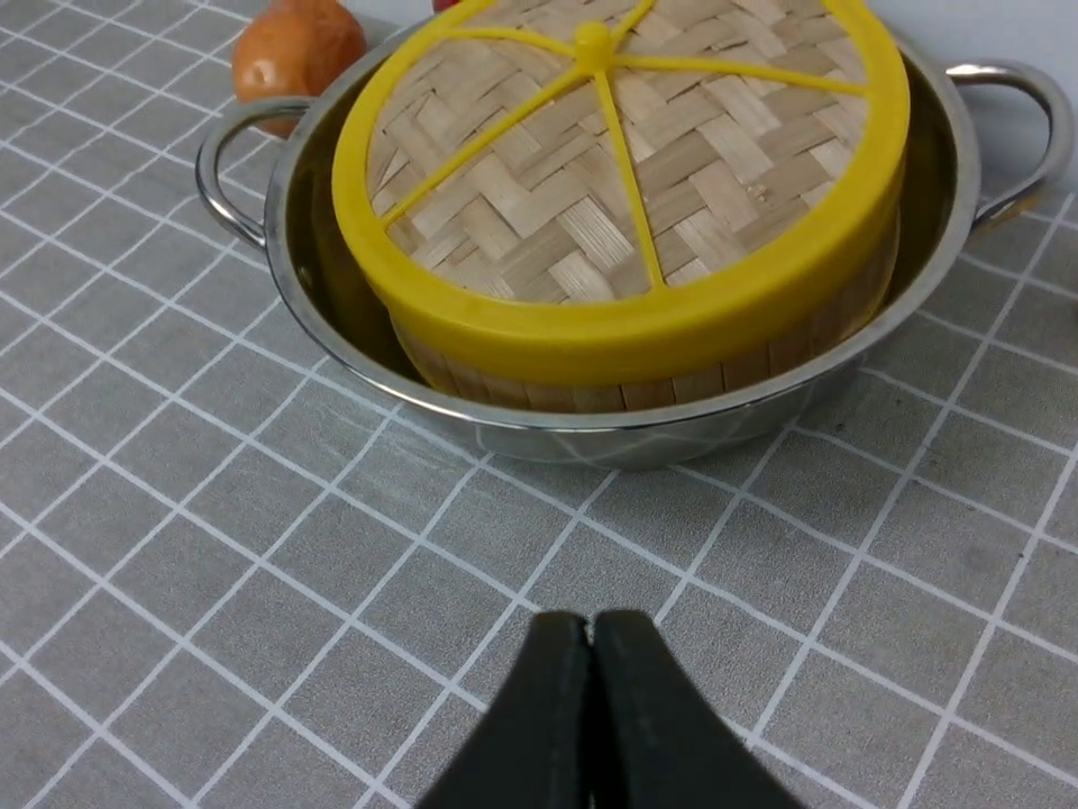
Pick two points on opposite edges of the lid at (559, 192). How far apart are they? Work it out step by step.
Physical size ≈ 20.0 cm
Edge pixels: (335, 192), (894, 192)
Size in pixels = 894 − 335 = 559 px
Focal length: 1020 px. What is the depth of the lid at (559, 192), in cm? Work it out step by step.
Distance = focal length × physical size / size in pixels = 1020 × 20.0 / 559 = 36.5 cm
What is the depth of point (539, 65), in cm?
38.3
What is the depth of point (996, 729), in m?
0.32
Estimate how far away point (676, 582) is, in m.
0.37
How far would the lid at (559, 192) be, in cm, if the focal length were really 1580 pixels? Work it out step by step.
Distance = focal length × physical size / size in pixels = 1580 × 20.0 / 559 = 56.5 cm
